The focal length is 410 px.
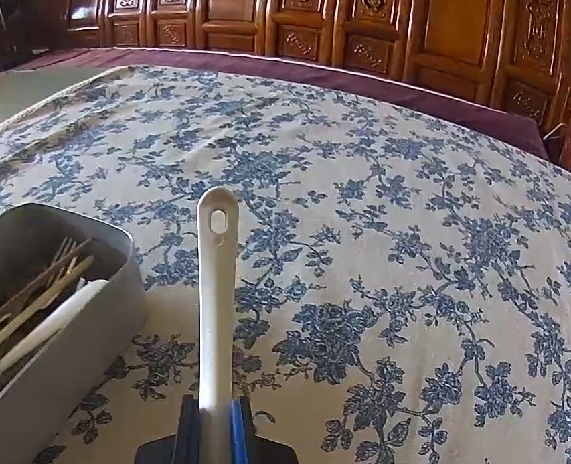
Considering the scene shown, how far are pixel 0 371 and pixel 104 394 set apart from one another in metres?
0.066

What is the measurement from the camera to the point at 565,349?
25.3 cm

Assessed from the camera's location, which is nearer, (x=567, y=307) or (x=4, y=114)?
(x=567, y=307)

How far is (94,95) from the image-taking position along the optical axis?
22.73 inches

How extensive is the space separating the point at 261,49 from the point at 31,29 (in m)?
1.187

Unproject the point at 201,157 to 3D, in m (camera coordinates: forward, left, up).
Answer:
(0.416, 0.084, 0.078)

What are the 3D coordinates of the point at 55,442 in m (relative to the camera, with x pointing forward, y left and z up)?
(0.170, 0.119, -0.108)

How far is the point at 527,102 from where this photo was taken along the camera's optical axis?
3.316 ft

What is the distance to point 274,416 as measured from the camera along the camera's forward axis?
7.85 inches

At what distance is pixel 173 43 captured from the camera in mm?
1375

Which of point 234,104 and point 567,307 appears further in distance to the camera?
point 234,104

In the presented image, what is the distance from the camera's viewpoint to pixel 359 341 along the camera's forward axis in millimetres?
245

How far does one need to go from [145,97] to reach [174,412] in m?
0.504

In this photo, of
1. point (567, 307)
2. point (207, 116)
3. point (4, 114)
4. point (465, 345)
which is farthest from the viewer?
point (4, 114)

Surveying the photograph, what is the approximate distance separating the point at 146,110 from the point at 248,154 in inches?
7.82

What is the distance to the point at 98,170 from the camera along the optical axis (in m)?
0.388

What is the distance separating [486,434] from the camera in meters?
0.198

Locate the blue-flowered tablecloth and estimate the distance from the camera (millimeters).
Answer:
(452, 272), 303 millimeters
